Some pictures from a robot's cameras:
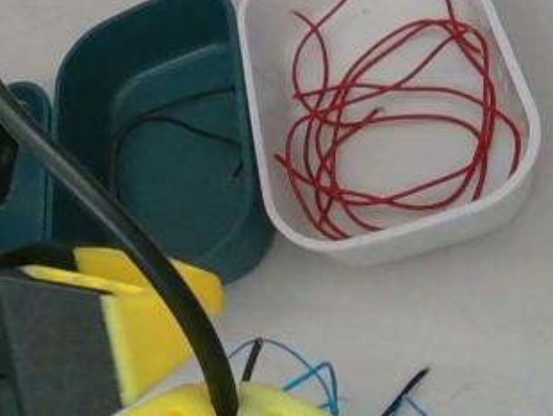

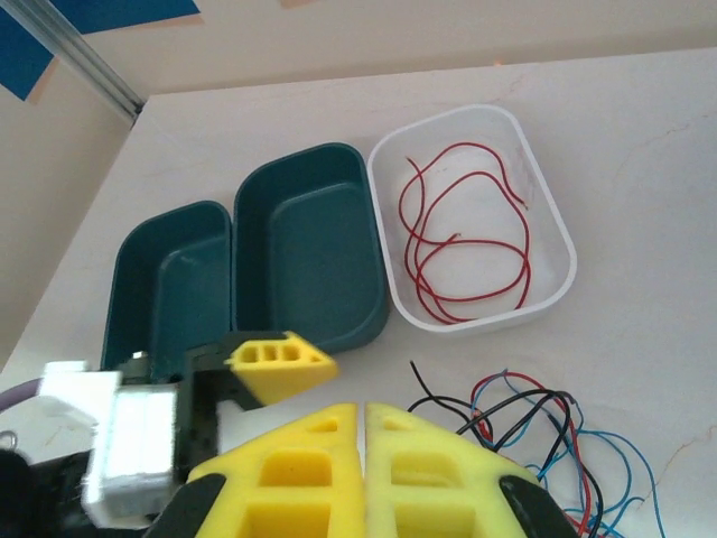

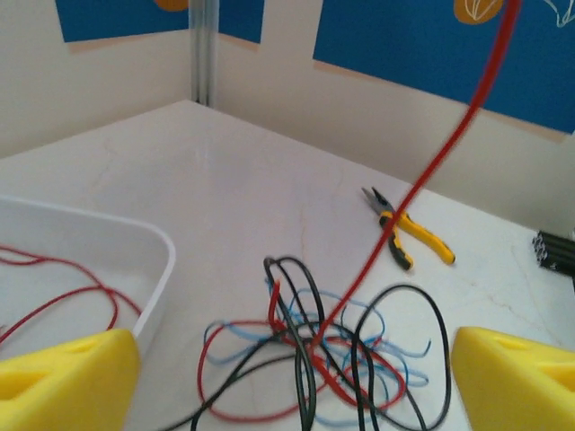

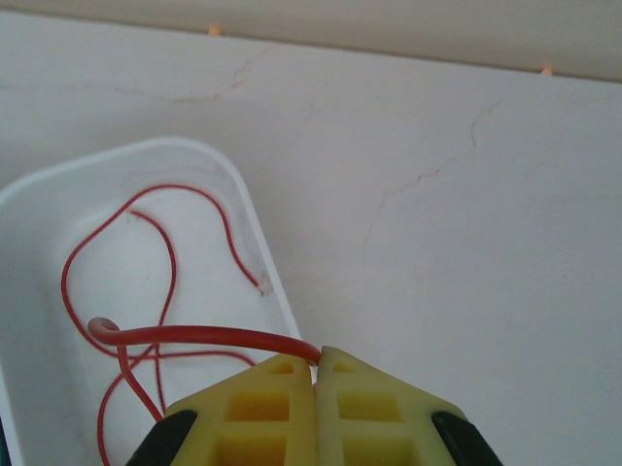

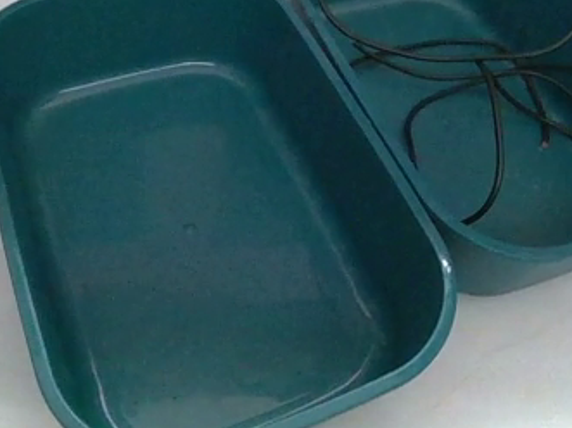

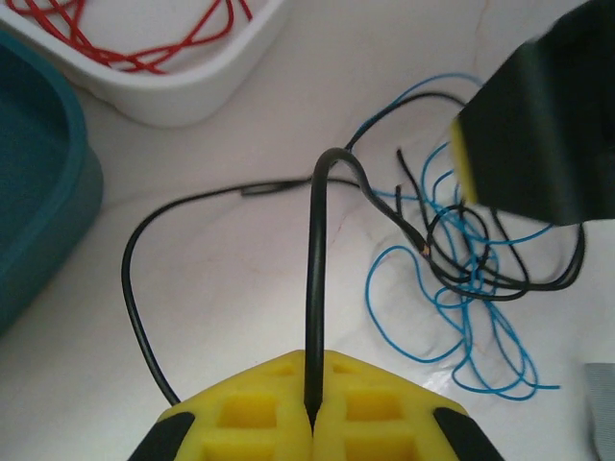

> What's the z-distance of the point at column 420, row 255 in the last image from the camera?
9.4 inches
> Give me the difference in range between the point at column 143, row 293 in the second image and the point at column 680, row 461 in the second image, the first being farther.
8.9 inches
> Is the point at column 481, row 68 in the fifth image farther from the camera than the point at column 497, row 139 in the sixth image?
yep
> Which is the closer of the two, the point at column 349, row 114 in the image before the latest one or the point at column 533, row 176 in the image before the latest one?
the point at column 349, row 114 in the image before the latest one
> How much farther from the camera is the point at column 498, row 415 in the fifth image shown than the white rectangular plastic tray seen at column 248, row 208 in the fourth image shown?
2.9 inches
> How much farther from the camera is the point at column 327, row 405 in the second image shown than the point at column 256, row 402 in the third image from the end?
14.8 inches
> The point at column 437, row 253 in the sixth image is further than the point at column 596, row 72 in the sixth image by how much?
5.4 inches
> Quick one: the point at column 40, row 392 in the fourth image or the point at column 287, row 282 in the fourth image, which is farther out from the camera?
the point at column 287, row 282 in the fourth image
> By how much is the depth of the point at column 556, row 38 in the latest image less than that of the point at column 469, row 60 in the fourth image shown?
10.4 inches
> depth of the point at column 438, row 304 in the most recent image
9.2 inches
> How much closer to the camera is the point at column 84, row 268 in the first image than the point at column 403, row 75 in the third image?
11.4 inches
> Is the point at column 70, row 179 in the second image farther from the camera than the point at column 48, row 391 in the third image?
yep
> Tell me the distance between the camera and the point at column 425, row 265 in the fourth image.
12.4 inches
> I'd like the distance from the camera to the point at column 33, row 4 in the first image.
29.0 inches
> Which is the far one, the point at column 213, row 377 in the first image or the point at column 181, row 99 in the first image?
the point at column 181, row 99 in the first image
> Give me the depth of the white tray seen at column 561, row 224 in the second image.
15.1 inches
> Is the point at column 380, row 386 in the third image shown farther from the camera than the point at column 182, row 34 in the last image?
yep
